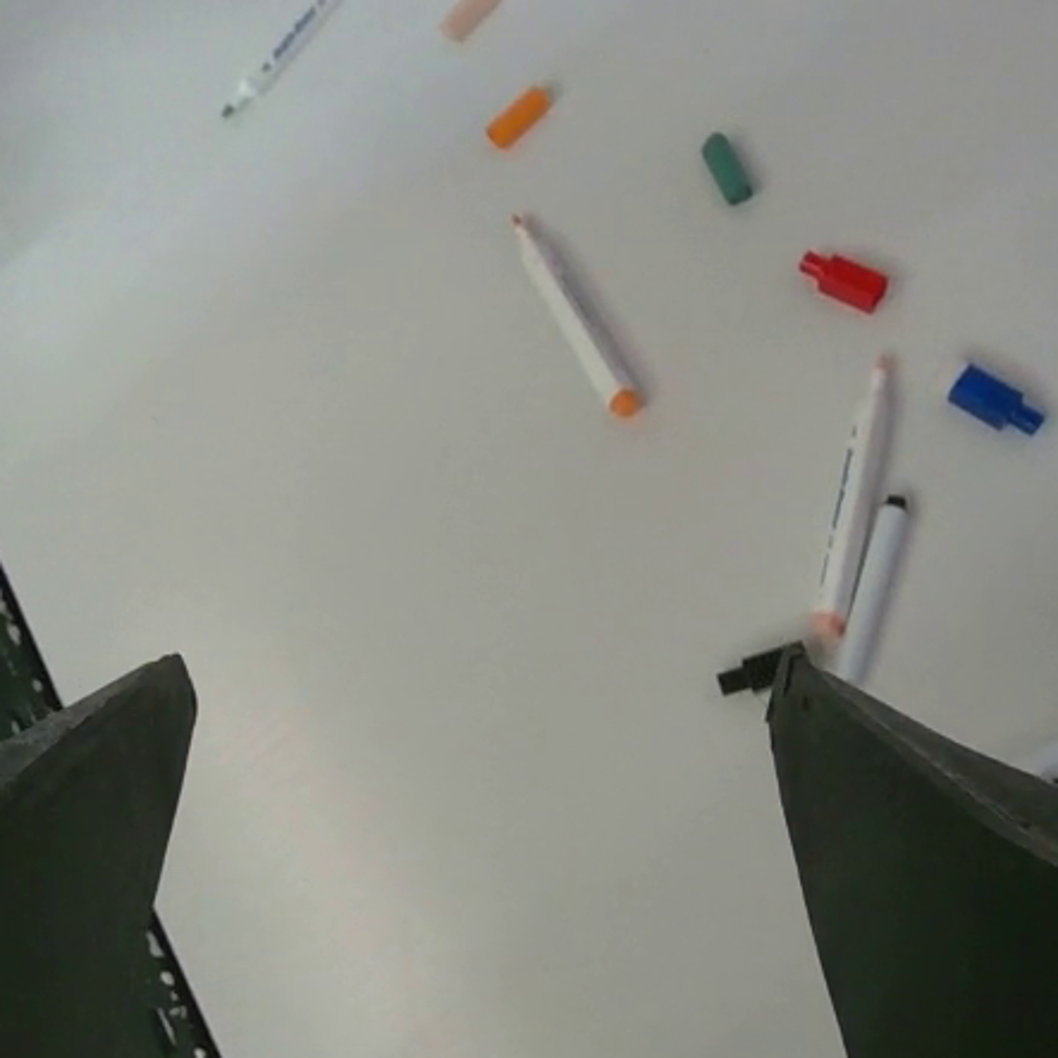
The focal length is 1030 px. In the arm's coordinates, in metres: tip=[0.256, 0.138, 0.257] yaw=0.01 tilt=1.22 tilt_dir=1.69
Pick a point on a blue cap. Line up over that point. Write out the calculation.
Blue cap: at (982, 395)
Where the gripper would land: (672, 819)
Offset right in the image ≈ 0.121 m
Offset up in the image ≈ 0.148 m
Image right, in the arm's axes = (cos(yaw), sin(yaw)) = (cos(0.01), sin(0.01)) = (1.000, 0.010)
Image up, in the arm's axes = (-sin(yaw), cos(yaw)) = (-0.010, 1.000)
Move = offset right × image right + offset up × image up = 0.121 × (1.000, 0.010) + 0.148 × (-0.010, 1.000) = (0.120, 0.149) m
Target = tip + move = (0.256, 0.138) + (0.120, 0.149) = (0.376, 0.287) m
Length of the move = √(0.120² + 0.149²) = 0.191 m
Lined up to begin with (within 0.02 m)? 0.191 ≥ 0.02, so no
